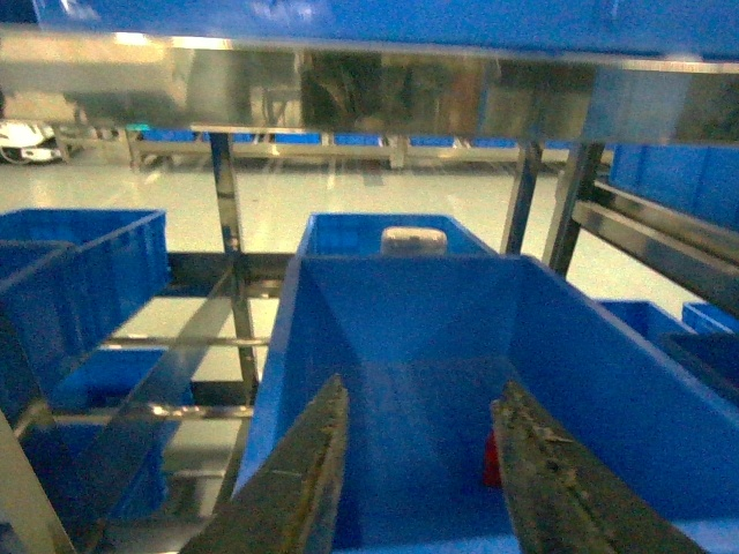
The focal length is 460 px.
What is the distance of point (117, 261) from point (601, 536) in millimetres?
904

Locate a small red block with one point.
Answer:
(491, 461)

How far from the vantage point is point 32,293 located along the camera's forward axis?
0.560 m

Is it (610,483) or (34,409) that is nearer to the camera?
(610,483)

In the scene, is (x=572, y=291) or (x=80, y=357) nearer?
(x=572, y=291)

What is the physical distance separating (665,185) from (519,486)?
3.399ft

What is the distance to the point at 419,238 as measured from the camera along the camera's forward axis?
3.006 ft

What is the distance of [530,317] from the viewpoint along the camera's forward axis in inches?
26.31

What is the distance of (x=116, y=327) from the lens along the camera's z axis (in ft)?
2.679

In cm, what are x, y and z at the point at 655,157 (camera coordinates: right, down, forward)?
(57.8, -27.0, 96.3)

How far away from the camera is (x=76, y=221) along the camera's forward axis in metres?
1.041

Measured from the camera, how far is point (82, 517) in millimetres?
413

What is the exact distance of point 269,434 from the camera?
0.302 meters

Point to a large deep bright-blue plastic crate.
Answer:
(601,382)

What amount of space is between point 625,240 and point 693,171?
192 mm

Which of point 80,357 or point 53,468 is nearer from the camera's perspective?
point 53,468

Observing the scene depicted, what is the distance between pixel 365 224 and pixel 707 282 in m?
0.667

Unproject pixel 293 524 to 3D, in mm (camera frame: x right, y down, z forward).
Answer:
(-11, 32, 62)

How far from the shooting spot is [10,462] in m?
0.338
